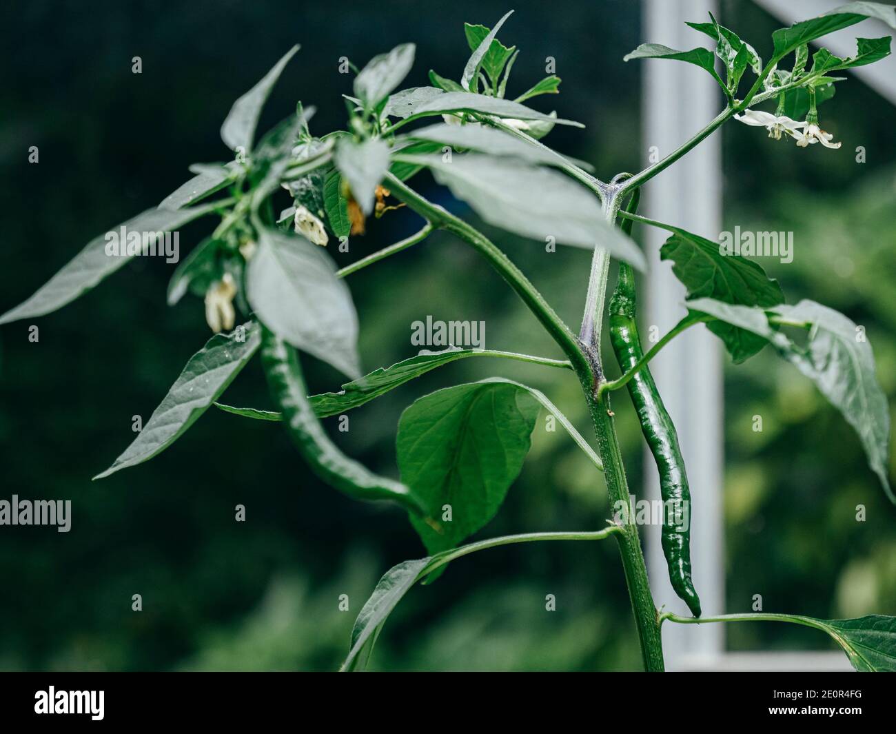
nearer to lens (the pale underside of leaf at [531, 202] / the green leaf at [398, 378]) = The pale underside of leaf.
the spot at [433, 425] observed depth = 462 mm.
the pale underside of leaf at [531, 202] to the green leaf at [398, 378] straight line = 117 mm.
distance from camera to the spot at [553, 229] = 322 mm.
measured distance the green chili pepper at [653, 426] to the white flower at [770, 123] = 114 mm.
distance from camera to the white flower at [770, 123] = 451 mm.
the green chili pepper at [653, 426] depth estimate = 426 mm.
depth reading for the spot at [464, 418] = 463 mm.
